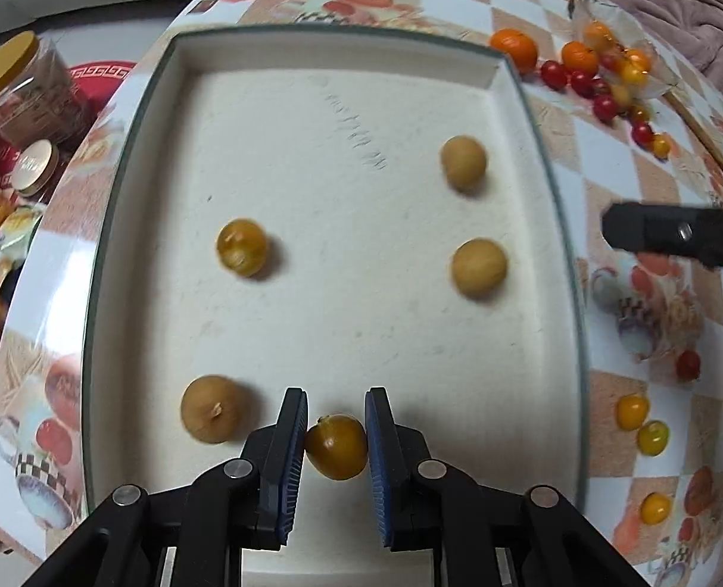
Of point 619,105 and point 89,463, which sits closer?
point 89,463

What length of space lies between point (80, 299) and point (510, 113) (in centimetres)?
26.5

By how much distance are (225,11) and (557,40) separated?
0.30 metres

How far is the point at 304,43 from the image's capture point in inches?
7.13

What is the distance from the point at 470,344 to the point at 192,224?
0.473 ft

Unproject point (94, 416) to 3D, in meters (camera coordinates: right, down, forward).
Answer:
(-0.103, 0.048, 0.109)

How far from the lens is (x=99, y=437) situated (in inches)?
4.35

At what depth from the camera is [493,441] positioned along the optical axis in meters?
0.16

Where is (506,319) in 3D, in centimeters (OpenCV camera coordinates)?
(7.2, 1.3, 17.2)

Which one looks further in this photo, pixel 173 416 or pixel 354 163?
pixel 354 163

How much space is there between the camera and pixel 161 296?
15.2cm

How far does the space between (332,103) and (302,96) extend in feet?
0.06

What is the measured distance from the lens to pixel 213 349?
149mm

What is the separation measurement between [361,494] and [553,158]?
0.745 feet

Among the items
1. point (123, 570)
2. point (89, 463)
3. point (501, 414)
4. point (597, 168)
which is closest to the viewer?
point (123, 570)

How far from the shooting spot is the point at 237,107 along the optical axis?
7.24 inches

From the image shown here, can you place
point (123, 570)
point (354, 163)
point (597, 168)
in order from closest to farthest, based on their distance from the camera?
point (123, 570) → point (354, 163) → point (597, 168)

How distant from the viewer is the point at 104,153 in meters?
0.17

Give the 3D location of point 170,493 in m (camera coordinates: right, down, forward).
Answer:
(-0.043, 0.046, 0.067)

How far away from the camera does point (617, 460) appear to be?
0.539 ft

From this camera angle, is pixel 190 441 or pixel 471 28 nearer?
pixel 190 441

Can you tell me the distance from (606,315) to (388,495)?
18.3 centimetres

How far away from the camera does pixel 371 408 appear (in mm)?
110
